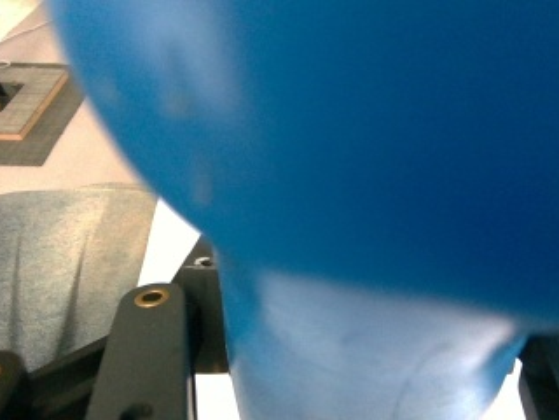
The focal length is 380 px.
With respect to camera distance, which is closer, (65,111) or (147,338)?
(147,338)

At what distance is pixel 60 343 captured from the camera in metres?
0.333

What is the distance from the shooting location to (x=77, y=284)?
1.167ft

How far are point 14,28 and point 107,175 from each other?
103.6 centimetres

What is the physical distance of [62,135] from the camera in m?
1.271

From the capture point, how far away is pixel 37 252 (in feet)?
1.163

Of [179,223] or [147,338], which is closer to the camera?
[147,338]

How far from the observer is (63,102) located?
1.390 metres

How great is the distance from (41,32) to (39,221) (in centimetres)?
168.9

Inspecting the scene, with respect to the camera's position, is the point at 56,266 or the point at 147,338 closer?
the point at 147,338

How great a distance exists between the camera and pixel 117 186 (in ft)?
1.395

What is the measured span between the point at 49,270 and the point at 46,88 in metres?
1.303

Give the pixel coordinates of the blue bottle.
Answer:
[423, 132]

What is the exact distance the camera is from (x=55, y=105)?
137.3cm

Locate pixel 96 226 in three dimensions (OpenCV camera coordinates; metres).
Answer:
(-0.177, 0.016, 0.380)

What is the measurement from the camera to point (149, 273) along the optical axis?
0.720 feet

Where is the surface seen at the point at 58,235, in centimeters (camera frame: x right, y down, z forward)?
(-20.6, 2.4, 36.8)

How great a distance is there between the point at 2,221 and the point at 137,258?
12.2 centimetres
